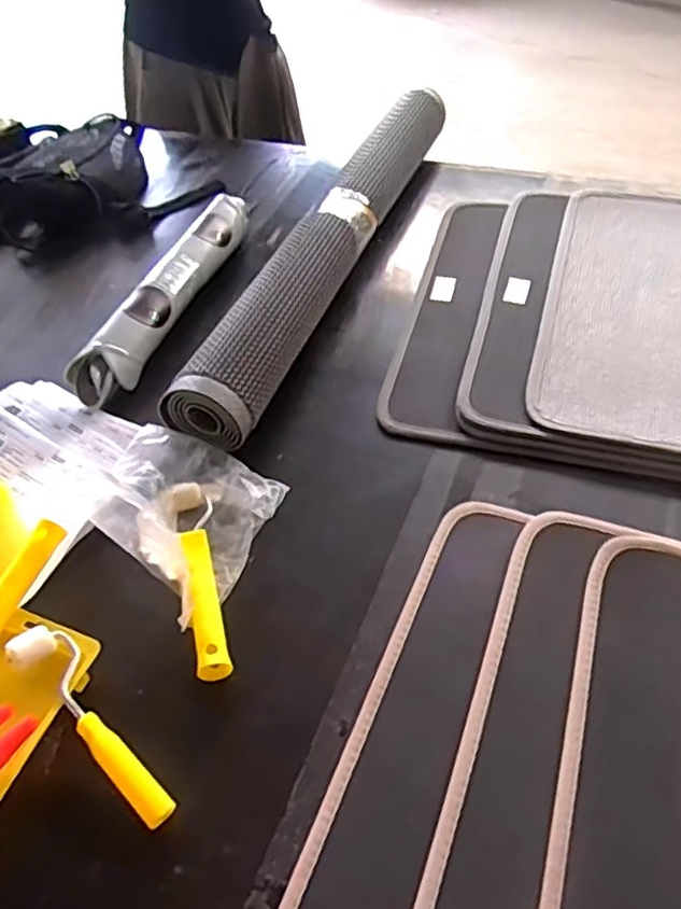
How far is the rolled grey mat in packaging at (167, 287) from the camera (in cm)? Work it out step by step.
Endpoints: (247, 204), (79, 399)
Real span ≈ 30.7 cm
Span in the image = √((247 - 79)² + (399 - 204)²) = 257 px
Focal length ≈ 710 px
Distance = focal length × real span / span in the image = 710 × 30.7 / 257 = 84.8 cm
